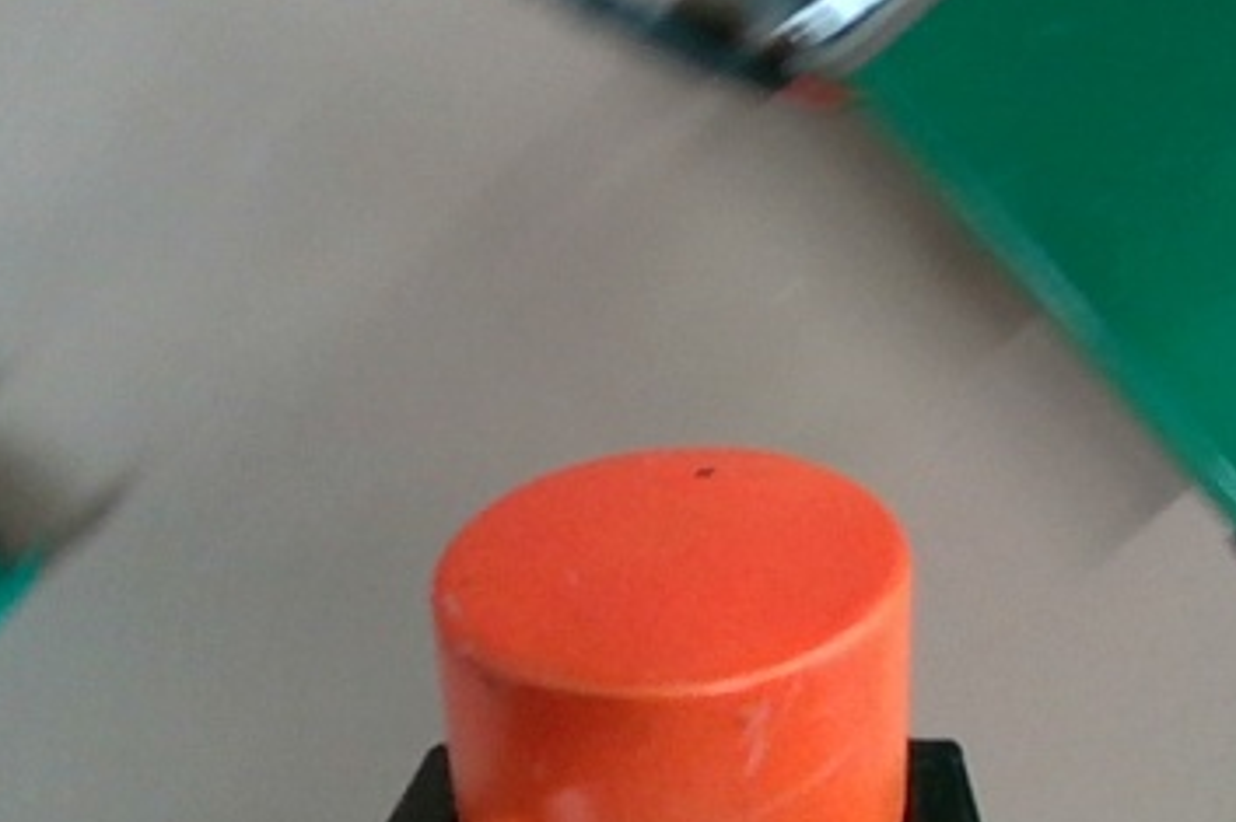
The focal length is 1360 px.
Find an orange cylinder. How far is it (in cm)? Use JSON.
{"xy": [674, 627], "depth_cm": 11.6}
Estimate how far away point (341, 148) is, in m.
0.295
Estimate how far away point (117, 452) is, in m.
0.308
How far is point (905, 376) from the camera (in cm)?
34.0
